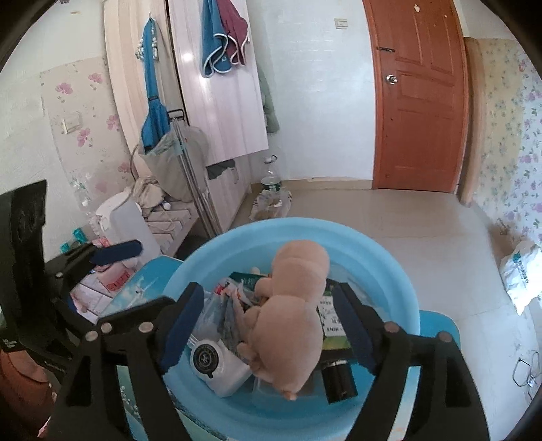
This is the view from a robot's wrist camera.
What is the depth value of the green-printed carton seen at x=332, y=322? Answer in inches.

~5.6 in

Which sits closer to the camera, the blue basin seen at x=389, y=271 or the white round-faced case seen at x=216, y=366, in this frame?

the white round-faced case

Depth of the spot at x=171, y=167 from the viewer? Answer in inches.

~25.5 in

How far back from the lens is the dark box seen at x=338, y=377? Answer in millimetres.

~110 mm

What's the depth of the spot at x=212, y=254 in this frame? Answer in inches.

~9.0 in

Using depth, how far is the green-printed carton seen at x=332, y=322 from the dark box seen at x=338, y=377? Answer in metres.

~0.044 m

